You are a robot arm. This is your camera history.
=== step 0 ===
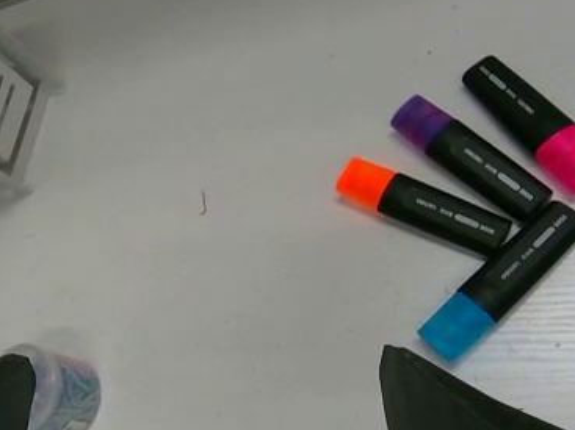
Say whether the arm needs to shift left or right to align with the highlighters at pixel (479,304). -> right
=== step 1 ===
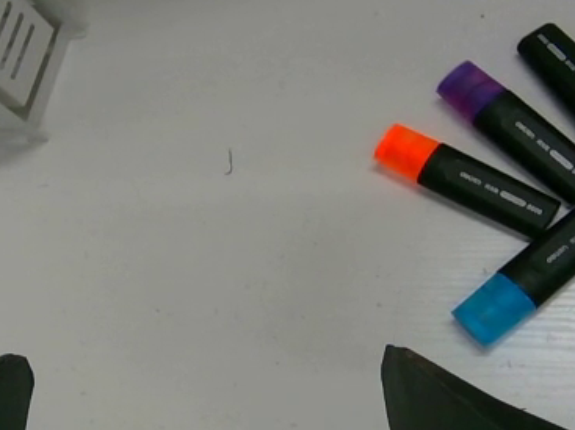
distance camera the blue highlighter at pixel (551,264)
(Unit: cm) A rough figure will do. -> approx. 31 cm
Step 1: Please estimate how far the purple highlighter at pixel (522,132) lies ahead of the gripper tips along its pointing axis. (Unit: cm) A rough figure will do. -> approx. 20 cm
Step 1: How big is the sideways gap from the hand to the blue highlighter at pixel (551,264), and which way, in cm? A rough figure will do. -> right 17 cm
